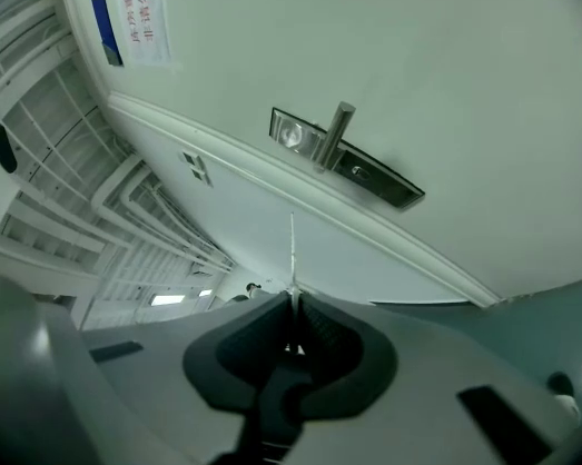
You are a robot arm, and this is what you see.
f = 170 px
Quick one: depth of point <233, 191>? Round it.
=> 65cm
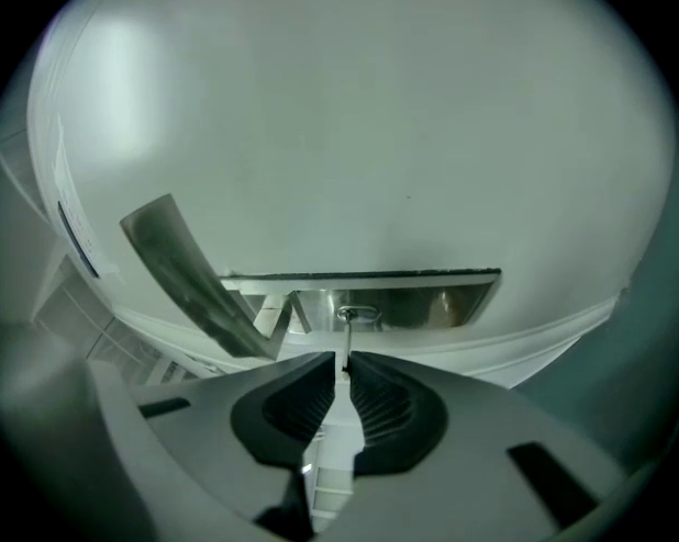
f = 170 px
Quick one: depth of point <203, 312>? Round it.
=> 10cm
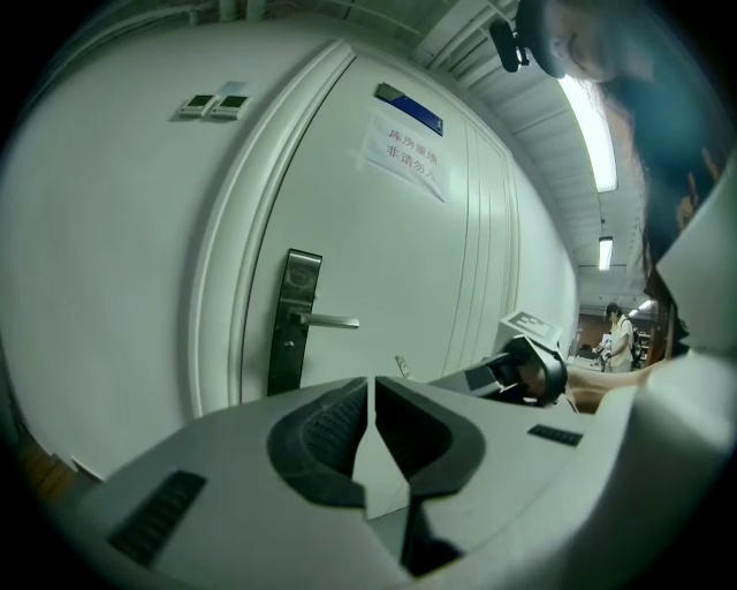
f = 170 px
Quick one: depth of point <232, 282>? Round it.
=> 28cm
